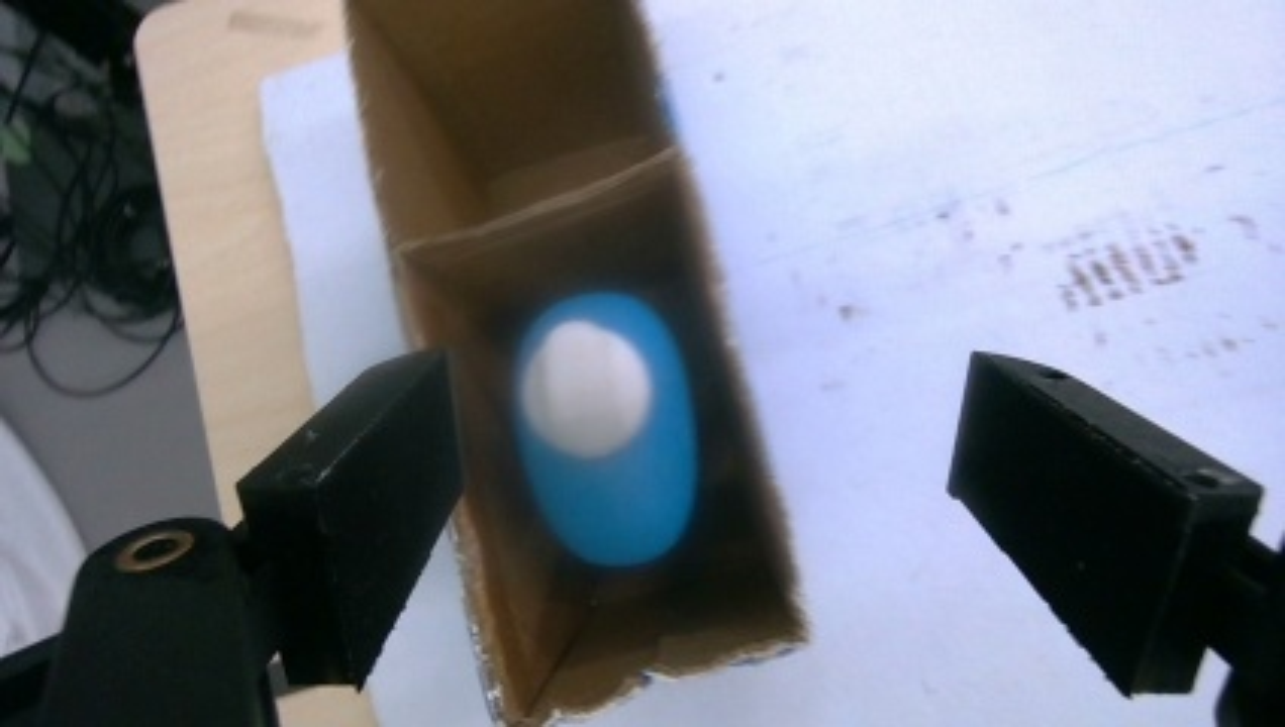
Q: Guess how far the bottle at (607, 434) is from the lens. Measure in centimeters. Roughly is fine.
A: 17cm
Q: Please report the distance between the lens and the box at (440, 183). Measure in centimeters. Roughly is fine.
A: 28cm
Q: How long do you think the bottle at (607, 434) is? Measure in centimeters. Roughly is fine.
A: 8cm
